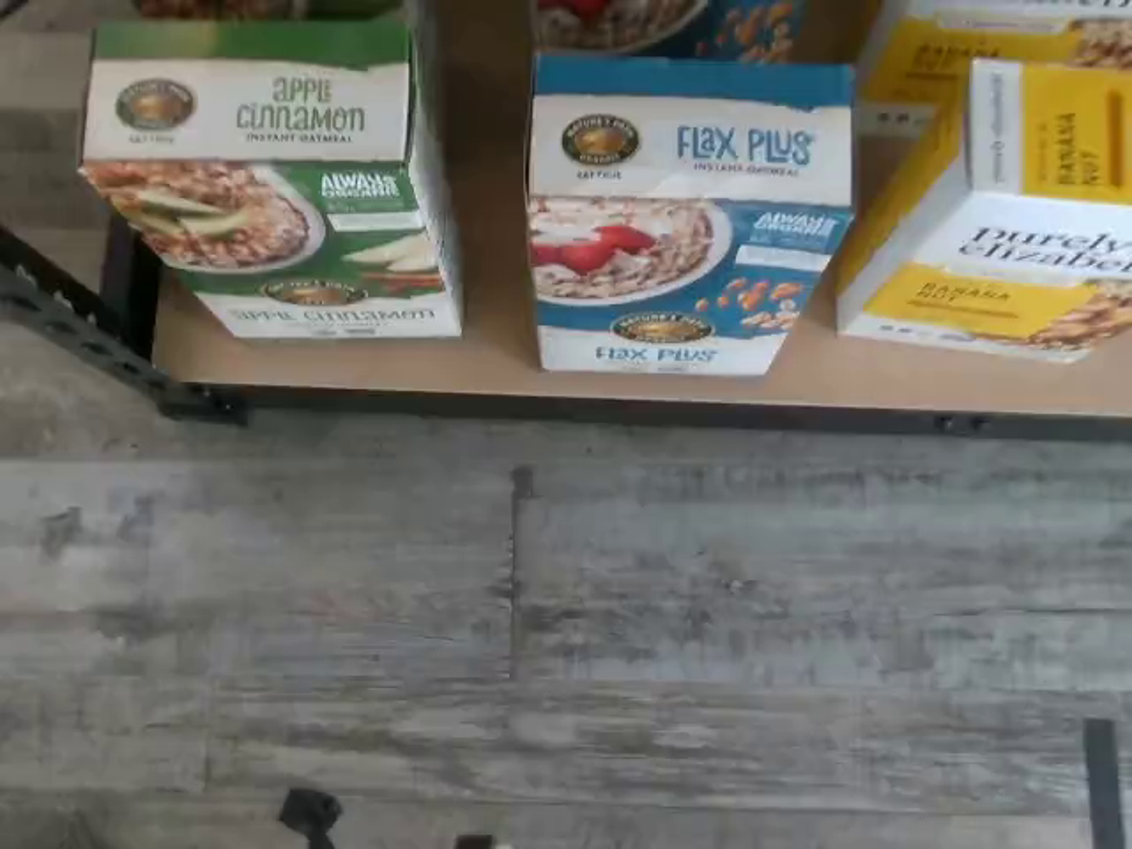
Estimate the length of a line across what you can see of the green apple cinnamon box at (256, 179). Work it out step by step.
Actual span ≈ 14.3 cm
Edges: (87, 179), (443, 179)
Apparent span = 443 - 87 = 356 px
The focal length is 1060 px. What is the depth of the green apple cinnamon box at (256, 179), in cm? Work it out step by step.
Distance from the camera = focal length * actual span / apparent span = 1060 * 14.3 / 356 = 42.6 cm
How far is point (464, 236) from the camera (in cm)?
60.8
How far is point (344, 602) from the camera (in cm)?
65.1
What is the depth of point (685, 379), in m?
0.590
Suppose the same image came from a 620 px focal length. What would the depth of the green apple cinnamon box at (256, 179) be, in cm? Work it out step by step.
Distance from the camera = focal length * actual span / apparent span = 620 * 14.3 / 356 = 24.9 cm
